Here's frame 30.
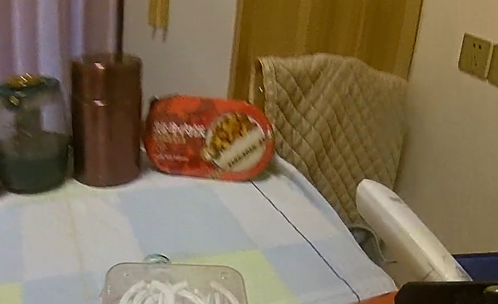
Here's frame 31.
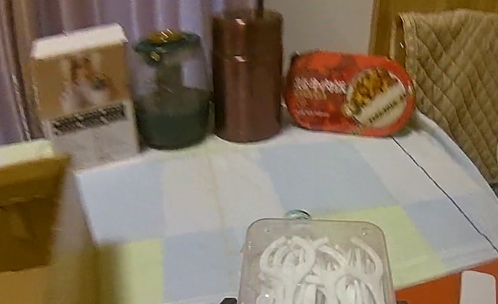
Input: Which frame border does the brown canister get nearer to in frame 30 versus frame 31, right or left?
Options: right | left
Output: left
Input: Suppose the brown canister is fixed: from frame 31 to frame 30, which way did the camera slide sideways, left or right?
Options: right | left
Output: right
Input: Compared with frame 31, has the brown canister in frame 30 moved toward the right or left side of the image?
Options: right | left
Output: left
